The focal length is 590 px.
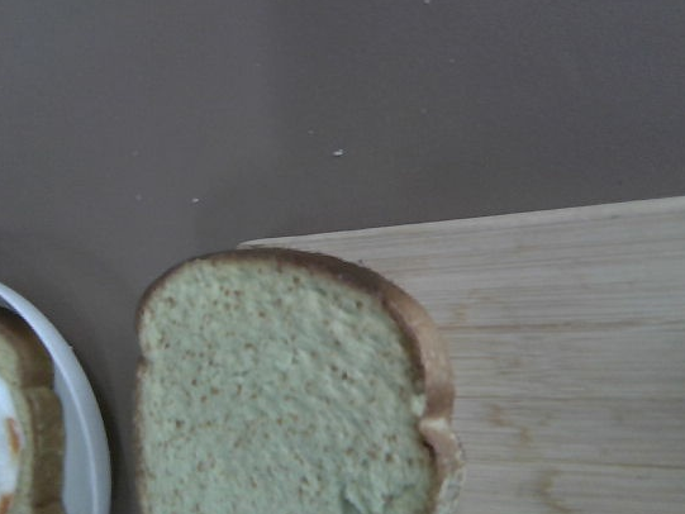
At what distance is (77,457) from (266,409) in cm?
18.2

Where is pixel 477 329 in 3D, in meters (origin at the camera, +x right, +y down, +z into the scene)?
(0.049, 0.026, 0.213)

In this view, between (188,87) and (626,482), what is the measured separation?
0.24m

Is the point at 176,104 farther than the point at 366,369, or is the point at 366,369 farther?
the point at 176,104

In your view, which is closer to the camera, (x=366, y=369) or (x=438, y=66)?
(x=366, y=369)

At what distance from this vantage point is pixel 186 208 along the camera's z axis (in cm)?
27.2

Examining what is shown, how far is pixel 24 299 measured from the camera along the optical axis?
11.37 inches

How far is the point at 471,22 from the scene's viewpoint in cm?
22.1

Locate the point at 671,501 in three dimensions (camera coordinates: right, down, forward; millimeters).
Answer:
(109, 81, 197)

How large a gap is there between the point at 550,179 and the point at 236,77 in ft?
0.46

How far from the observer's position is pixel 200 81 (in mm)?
263

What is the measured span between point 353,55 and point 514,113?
6.9 cm

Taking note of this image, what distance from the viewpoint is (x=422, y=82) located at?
23.0cm

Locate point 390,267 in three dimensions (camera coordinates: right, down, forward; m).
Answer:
(0.018, 0.004, 0.223)

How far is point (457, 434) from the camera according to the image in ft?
0.71

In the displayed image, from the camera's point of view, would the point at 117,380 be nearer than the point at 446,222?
No

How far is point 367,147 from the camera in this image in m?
0.24

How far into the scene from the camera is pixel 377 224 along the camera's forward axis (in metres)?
0.24

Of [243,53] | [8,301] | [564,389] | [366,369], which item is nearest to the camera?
[366,369]

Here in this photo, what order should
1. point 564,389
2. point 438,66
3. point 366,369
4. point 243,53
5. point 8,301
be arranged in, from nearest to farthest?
point 366,369 → point 564,389 → point 438,66 → point 243,53 → point 8,301

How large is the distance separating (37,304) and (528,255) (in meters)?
0.25

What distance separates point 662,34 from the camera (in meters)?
0.20

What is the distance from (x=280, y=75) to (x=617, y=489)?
20.4cm
